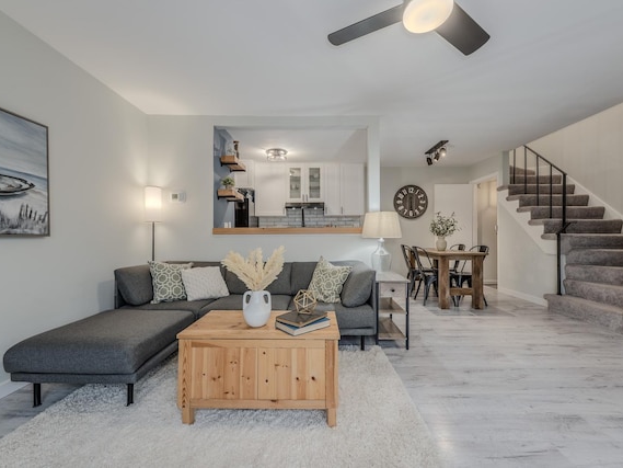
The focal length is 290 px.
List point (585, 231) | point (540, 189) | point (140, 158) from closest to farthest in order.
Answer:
point (140, 158) → point (585, 231) → point (540, 189)

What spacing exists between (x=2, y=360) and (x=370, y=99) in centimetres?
373

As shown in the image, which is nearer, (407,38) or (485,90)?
(407,38)

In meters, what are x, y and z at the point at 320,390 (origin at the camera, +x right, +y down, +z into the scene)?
(0.05, 0.90, 1.69)

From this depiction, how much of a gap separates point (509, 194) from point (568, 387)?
4022mm

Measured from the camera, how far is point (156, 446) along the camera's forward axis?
1.54 m

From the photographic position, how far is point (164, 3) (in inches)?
75.4

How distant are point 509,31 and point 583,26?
500mm

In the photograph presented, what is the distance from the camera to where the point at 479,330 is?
3278 mm

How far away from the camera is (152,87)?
118 inches

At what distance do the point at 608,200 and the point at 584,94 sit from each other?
264 cm

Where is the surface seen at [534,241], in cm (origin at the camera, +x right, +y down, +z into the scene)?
(359, 12, 458)

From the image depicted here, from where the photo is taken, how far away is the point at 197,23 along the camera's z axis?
82.6 inches

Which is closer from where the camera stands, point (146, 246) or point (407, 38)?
point (407, 38)

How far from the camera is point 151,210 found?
11.4 feet

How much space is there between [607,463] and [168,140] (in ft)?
15.0

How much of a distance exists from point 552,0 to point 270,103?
8.24 ft

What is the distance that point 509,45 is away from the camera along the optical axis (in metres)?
2.24

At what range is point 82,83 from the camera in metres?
2.71

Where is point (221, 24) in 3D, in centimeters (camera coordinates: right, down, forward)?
(-63, -147, 210)

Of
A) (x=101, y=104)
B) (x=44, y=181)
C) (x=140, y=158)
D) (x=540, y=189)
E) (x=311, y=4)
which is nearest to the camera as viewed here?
(x=311, y=4)

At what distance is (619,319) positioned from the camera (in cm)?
309
